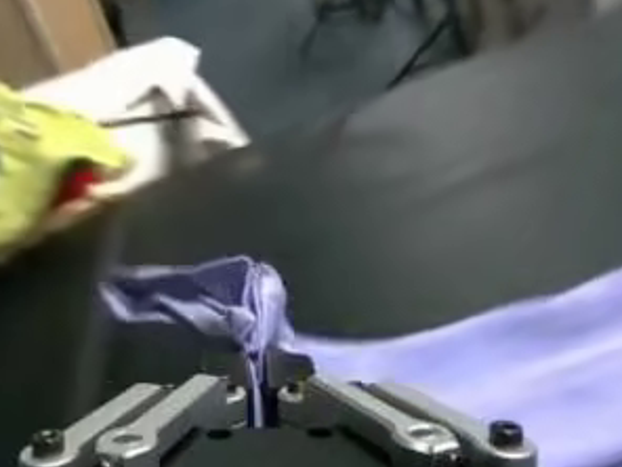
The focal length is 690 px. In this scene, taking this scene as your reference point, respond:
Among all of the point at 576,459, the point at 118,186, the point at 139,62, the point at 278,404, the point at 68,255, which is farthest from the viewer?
the point at 139,62

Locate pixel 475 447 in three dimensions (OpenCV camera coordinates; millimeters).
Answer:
(39, 51, 173)

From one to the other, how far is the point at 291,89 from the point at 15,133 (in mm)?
2446

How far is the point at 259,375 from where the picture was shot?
23.2 cm

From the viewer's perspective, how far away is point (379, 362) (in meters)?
0.33

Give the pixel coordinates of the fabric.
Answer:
(227,303)

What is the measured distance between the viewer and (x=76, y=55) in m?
2.14

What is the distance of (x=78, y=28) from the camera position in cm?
220.6

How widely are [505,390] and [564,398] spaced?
0.02 meters

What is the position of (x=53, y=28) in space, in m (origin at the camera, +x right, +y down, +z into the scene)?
(-0.794, -0.630, 2.017)

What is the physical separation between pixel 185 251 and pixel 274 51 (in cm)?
315.3

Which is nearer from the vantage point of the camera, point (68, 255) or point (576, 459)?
point (576, 459)

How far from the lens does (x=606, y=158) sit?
1.477 ft

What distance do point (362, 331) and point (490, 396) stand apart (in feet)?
0.34

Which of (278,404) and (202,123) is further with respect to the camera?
(202,123)

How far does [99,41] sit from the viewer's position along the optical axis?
2.38 metres

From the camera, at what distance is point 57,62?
6.571 ft

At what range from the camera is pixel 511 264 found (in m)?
0.40
